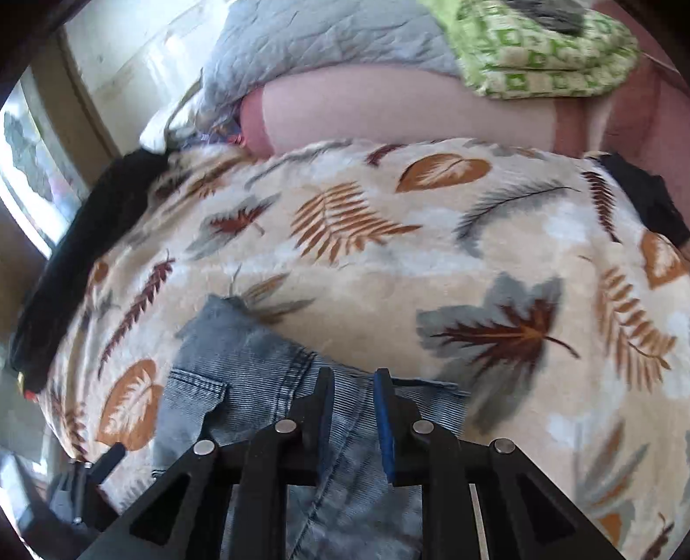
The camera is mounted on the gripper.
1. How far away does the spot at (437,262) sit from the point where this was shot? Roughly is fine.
It's roughly 249 millimetres from the lens.
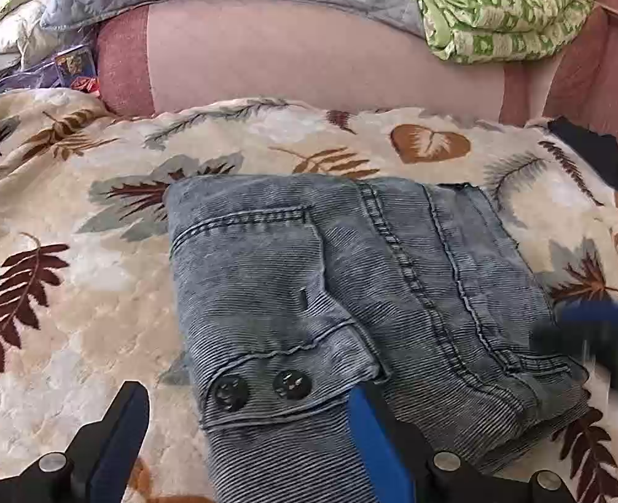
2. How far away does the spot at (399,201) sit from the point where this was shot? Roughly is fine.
It's roughly 238 millimetres from the lens.
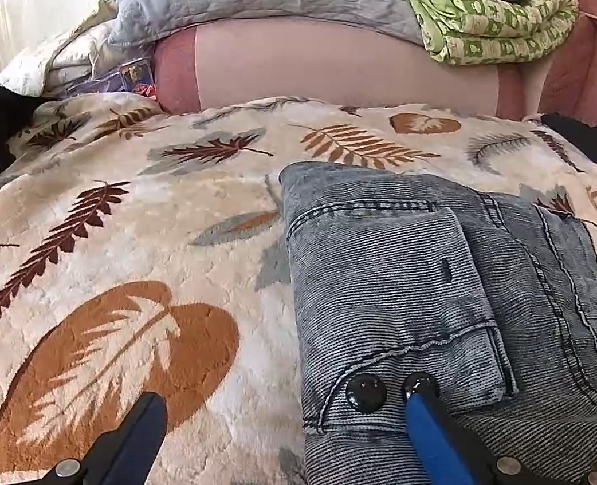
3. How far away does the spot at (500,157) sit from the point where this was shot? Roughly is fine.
It's roughly 410 millimetres from the lens.
